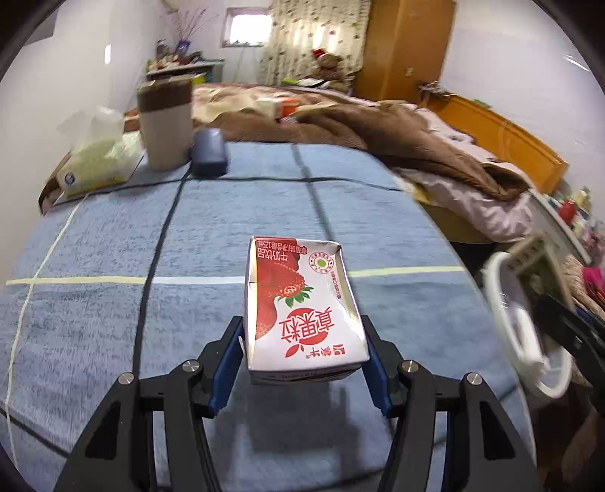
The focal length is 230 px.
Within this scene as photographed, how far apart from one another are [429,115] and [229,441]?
75.41 inches

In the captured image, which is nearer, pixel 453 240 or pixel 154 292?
pixel 154 292

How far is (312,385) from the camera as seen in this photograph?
0.128 meters

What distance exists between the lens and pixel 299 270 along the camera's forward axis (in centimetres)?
11.1

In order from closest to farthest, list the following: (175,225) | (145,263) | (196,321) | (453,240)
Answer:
(196,321) → (145,263) → (175,225) → (453,240)

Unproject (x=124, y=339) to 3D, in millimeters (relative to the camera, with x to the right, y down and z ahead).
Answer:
(-122, 55, 121)

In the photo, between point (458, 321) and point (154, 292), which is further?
point (458, 321)

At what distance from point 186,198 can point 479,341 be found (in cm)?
33.5

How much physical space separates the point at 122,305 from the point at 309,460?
6.55 inches

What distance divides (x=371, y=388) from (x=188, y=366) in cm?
7.1

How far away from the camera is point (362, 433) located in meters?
0.109

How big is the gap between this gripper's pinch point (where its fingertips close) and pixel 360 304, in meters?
0.064

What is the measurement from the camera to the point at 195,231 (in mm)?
200

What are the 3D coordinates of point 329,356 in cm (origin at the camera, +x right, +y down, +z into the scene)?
(1.2, 3.7, 8.5)

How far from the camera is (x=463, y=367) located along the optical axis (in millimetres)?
142

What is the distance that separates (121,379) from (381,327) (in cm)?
16.4

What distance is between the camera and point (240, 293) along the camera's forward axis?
165 millimetres

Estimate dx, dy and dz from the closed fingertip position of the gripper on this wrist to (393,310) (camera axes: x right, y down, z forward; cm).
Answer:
(7.6, 0.5, 4.2)

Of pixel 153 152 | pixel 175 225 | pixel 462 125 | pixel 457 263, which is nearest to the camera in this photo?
pixel 175 225

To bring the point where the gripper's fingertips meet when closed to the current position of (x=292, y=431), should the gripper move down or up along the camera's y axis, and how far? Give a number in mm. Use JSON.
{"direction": "down", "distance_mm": 62}

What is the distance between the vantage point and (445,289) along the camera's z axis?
19.5 centimetres

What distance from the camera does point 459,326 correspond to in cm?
16.8

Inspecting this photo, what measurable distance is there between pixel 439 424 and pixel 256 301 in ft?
0.502

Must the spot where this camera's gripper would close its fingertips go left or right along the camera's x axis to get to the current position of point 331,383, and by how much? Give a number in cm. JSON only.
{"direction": "right", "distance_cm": 2.1}

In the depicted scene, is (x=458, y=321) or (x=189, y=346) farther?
(x=458, y=321)

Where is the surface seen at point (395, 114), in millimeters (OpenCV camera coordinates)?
(424, -641, 813)

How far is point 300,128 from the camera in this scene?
540 millimetres
